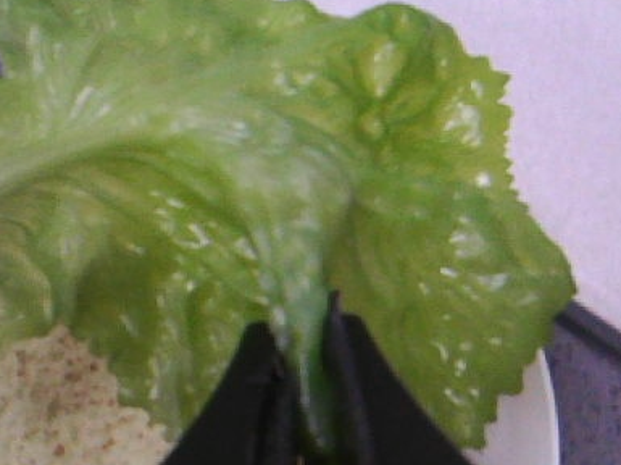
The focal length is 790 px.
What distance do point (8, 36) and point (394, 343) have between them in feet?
0.27

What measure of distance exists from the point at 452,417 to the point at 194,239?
0.05m

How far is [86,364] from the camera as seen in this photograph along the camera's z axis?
19.1cm

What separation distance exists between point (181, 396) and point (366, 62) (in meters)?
0.07

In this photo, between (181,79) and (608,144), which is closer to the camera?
(181,79)

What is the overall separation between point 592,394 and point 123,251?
0.15 m

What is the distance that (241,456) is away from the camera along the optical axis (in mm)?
80

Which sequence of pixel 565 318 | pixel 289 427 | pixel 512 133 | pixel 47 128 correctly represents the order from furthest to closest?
pixel 512 133, pixel 565 318, pixel 47 128, pixel 289 427

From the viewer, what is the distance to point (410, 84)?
0.474ft

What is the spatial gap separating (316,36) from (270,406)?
0.07m

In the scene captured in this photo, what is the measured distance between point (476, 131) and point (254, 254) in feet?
0.16

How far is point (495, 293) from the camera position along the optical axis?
0.14m

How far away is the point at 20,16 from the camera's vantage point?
5.19 inches

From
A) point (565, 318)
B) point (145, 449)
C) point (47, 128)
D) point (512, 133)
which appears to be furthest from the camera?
point (512, 133)

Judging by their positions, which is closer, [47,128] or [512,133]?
[47,128]

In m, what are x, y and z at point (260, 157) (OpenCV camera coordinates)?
(-0.008, -0.012, 0.123)

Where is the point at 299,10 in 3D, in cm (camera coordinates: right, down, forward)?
(-0.2, -4.1, 14.5)

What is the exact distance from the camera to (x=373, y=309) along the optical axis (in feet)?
0.44

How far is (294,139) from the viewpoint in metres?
0.13

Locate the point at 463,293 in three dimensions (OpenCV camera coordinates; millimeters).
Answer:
(26, 10, 139)

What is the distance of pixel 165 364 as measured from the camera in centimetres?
13.6

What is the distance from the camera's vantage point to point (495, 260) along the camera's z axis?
0.454 feet
